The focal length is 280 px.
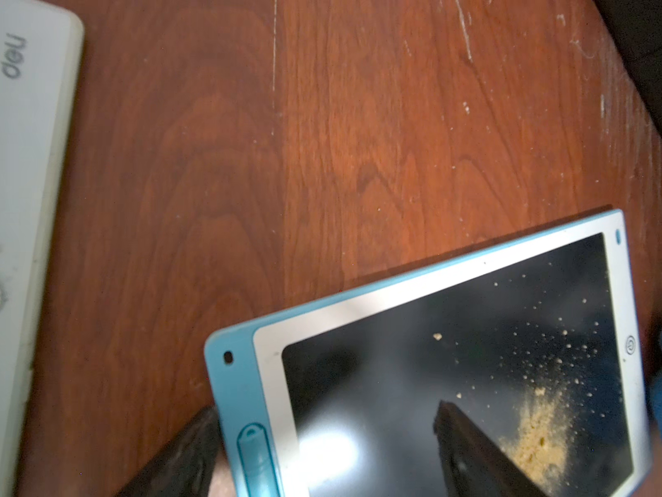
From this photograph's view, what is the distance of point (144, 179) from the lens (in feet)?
0.296

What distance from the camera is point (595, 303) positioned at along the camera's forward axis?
18.5 cm

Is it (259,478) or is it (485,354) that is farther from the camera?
(485,354)

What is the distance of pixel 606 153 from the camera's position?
20.1 centimetres

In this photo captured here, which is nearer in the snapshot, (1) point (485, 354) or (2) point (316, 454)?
(2) point (316, 454)

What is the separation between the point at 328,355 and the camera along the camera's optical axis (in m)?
0.110

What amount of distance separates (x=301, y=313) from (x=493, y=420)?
0.121 meters

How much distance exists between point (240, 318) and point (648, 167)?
1.068 ft

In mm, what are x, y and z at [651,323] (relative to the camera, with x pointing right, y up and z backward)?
(253, -56, -219)

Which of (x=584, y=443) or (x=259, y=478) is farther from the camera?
(x=584, y=443)

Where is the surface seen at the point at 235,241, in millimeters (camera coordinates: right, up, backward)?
(-35, 2, -100)

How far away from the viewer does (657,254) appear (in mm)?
227

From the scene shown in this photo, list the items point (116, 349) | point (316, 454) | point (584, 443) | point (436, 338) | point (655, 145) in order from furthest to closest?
1. point (655, 145)
2. point (584, 443)
3. point (436, 338)
4. point (316, 454)
5. point (116, 349)

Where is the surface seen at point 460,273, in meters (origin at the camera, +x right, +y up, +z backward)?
(0.064, -0.012, -0.139)

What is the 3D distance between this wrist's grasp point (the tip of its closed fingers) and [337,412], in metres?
0.019

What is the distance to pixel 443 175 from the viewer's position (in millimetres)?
140

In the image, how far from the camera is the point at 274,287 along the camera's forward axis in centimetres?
10.5

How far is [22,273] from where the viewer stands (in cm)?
7.7

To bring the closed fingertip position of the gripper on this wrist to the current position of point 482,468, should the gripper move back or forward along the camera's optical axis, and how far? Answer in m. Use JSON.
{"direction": "back", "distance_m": 0.027}

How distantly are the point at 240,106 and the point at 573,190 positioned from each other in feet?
0.683

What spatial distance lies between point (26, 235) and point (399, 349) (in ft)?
0.436

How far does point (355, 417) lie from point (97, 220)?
0.113 m

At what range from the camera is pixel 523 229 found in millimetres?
163

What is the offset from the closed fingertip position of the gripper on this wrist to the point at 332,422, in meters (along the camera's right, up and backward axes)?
(0.001, -0.012, -0.015)

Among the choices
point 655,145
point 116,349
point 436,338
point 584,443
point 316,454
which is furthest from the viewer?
point 655,145

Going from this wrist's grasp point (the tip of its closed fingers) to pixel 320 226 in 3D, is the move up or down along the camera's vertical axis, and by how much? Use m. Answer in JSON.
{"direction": "up", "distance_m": 0.061}
